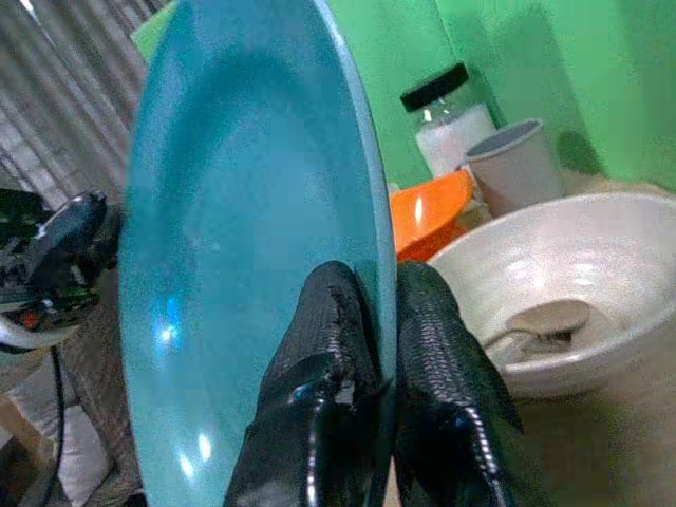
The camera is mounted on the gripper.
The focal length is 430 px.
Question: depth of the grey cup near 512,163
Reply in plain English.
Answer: 0.419 meters from the camera.

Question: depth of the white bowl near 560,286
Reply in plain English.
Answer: 0.288 meters from the camera.

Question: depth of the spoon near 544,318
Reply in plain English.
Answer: 0.273 meters from the camera.

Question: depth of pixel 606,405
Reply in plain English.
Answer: 0.205 meters from the camera.

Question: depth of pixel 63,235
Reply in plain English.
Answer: 0.238 meters from the camera.

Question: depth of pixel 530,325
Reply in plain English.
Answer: 0.274 meters from the camera.

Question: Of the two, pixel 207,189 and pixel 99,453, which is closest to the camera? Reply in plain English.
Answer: It looks like pixel 207,189 is nearer.

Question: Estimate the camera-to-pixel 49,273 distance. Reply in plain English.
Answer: The camera is 0.255 meters from pixel 49,273.

